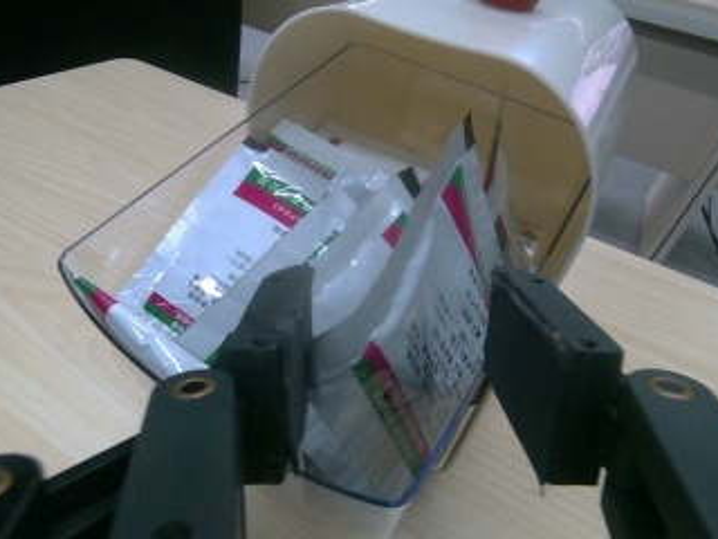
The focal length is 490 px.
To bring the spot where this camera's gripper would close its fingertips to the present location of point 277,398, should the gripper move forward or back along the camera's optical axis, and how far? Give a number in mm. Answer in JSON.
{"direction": "back", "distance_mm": 40}

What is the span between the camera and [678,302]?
1.343 ft

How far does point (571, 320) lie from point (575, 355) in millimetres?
10

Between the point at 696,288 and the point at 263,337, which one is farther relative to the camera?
the point at 696,288

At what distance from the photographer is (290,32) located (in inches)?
6.66

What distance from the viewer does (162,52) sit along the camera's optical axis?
119.5cm

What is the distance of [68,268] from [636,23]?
144.6cm

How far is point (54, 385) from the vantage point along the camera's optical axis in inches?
10.50

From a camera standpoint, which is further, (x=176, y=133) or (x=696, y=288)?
(x=176, y=133)

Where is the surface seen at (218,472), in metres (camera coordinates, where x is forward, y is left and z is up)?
(0.053, 0.015, -0.022)

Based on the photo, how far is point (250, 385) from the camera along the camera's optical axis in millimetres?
72

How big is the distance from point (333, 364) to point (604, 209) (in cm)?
193.7

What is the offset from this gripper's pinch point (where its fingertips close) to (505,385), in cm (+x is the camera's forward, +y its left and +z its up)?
(-1.9, -2.0, -1.6)

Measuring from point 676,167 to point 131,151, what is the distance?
4.633ft

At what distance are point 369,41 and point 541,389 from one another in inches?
7.24

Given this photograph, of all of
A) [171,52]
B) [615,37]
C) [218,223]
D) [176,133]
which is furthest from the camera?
[171,52]

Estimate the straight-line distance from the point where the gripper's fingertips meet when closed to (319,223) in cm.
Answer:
4.2

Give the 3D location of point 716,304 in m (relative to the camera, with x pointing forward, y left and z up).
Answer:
(0.416, -0.306, -0.030)

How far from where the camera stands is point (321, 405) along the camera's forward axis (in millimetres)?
99

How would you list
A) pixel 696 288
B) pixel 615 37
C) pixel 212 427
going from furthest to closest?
pixel 696 288 → pixel 615 37 → pixel 212 427

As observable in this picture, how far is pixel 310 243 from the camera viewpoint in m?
0.140

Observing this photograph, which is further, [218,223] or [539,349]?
[218,223]

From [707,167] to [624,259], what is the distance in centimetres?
112.7

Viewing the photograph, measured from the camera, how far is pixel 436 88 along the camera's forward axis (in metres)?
0.217

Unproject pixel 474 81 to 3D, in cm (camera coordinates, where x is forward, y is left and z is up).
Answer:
(20.9, -5.0, 8.1)

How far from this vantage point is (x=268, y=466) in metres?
0.076

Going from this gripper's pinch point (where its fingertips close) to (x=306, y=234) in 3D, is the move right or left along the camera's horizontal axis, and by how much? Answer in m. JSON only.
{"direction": "left", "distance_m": 0.023}
